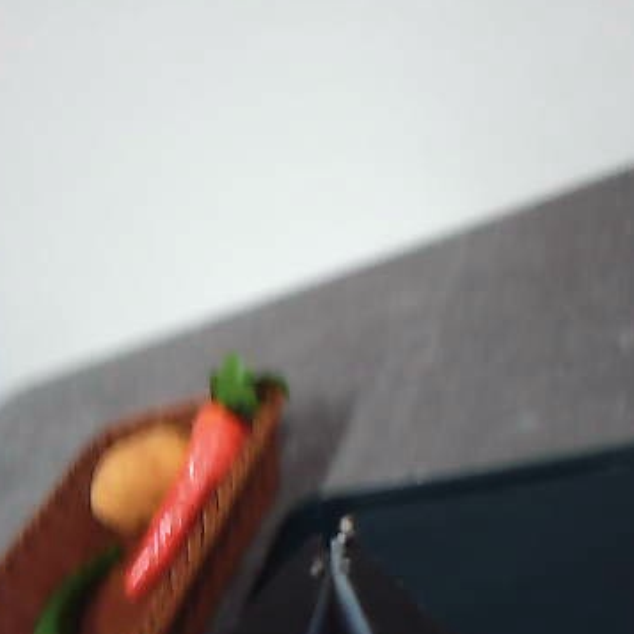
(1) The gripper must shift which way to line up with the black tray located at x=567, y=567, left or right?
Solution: My answer: right.
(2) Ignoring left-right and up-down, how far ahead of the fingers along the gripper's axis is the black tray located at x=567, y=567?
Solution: I'd say 231 millimeters.
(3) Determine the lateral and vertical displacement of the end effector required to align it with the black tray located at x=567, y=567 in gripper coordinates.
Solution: Shift 114 millimeters right and 145 millimeters down.
